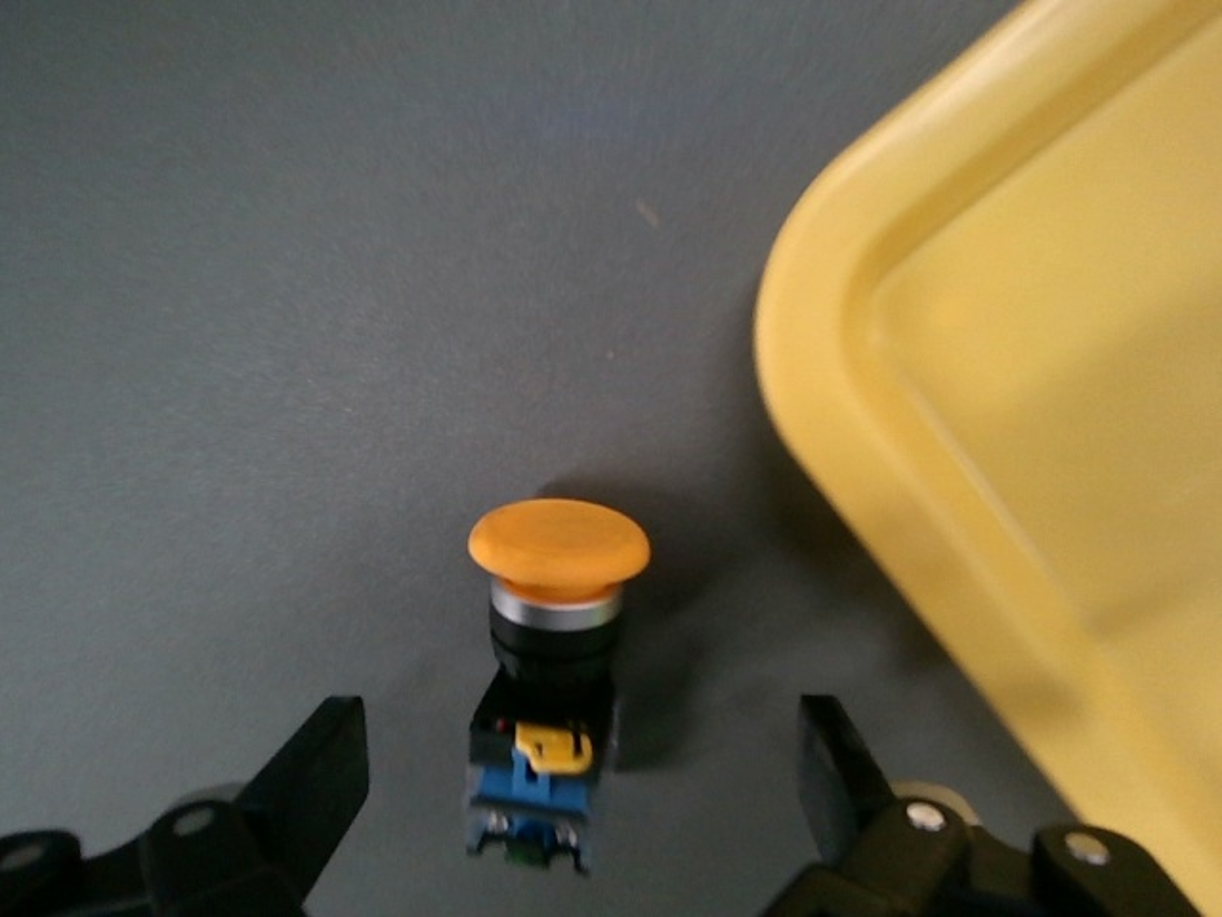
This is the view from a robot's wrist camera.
Question: Give me a length estimate for the yellow-capped button at pixel x=554, y=549. (in m) Return JSON.
Answer: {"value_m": 0.037}

Question: Please estimate how far the yellow tray at pixel x=990, y=319 lies from the yellow-capped button at pixel x=554, y=549. (in m) Return JSON.
Answer: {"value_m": 0.102}

Question: Estimate the distance from the camera to the yellow-capped button at pixel x=554, y=549. (in m) Return JSON.
Answer: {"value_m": 0.150}

